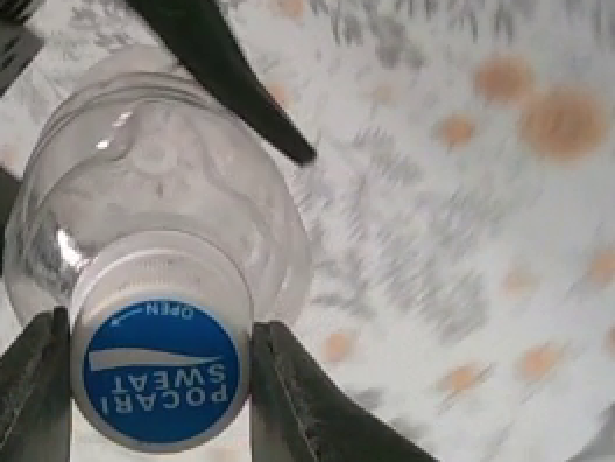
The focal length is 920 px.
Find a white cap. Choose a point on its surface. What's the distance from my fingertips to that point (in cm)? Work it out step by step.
Where the fingertips would meet: pixel (166, 336), depth ≈ 14.9 cm
White cap: pixel (159, 304), depth ≈ 13.8 cm
Forward = object depth − fingertip depth = 13.8 − 14.9 = -1.1 cm
Right of the fingertips ≈ -0.1 cm
Down from the fingertips ≈ -0.6 cm
Distance = √(forward² + right² + down²) = √((-1.1)² + (-0.1)² + (-0.6)²) = 1.3 cm
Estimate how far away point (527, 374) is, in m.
0.427
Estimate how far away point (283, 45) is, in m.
0.557
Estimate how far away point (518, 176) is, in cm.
46.8
